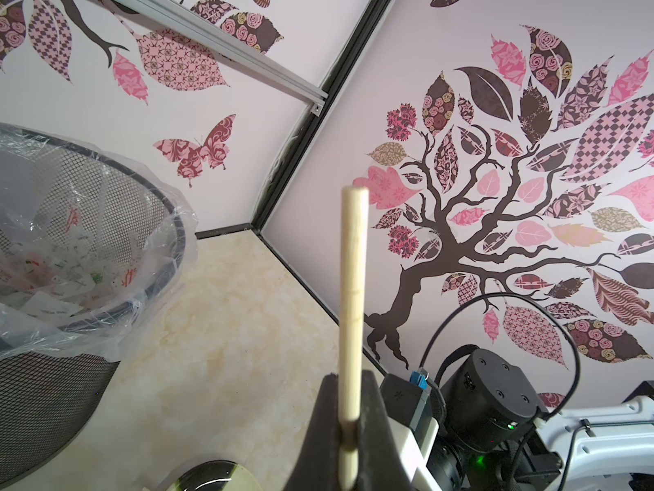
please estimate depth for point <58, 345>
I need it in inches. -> Estimated at 7.3 in.
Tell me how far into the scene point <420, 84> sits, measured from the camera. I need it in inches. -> It's about 26.4 in away.
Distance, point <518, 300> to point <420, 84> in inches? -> About 22.0 in apart.
